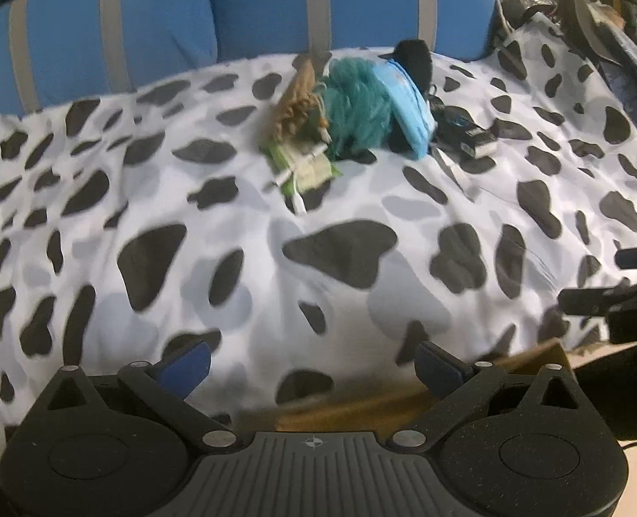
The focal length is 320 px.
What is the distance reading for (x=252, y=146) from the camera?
1.285 feet

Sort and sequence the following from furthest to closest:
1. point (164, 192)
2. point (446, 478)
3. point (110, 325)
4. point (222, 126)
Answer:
point (222, 126), point (164, 192), point (110, 325), point (446, 478)

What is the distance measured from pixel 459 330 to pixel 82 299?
0.371 meters

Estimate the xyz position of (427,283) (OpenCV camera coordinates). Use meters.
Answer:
(0.102, 0.022, 0.288)

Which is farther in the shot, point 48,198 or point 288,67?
point 288,67

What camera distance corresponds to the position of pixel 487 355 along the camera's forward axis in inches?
10.96

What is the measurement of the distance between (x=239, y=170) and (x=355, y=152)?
139 mm

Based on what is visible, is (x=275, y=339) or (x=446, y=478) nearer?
(x=446, y=478)

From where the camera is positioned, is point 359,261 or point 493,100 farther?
point 493,100

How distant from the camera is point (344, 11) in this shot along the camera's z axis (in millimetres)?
469

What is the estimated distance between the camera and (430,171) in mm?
361

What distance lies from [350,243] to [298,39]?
0.453 meters

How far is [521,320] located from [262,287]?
0.273 m

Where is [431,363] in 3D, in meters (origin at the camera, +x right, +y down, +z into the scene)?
(0.044, 0.040, 0.113)

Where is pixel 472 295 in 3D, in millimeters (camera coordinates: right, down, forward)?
(150, 35, 285)

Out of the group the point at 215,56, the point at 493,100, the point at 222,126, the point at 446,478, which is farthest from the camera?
the point at 215,56

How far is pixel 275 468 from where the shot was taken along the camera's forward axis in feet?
0.166

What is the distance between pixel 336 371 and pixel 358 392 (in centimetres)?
2.9

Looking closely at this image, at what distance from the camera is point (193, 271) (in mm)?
283

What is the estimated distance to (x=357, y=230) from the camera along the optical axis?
12.36 inches

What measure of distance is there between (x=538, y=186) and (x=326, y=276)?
0.315 meters

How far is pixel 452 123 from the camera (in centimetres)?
37.5

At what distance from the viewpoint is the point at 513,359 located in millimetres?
225
